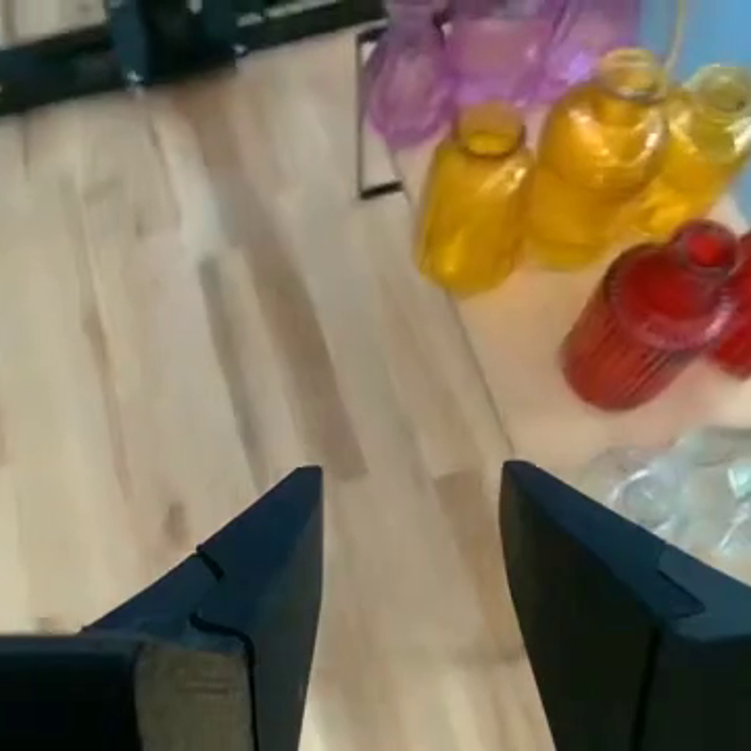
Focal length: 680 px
- Would a small pan to the left move the amber vase at (714, 113) closer to the edge of the picture? Answer in JSON.
- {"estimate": "yes"}
- If the robot exchanged the positions of the yellow vase at (468, 249) and the red vase at (658, 311), would the yellow vase at (468, 249) appear on the right or left of the red vase at (658, 311)? Answer in JSON.
- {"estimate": "right"}
- Suppose someone nudged the yellow vase at (468, 249) closer to the gripper. In the camera's view, would it shift right or left? Answer in JSON.
- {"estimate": "left"}
- Which way, left or right, would I slide the gripper in a photo edit to move it away from the red vase at (658, 311)? Answer in JSON.
- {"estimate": "left"}
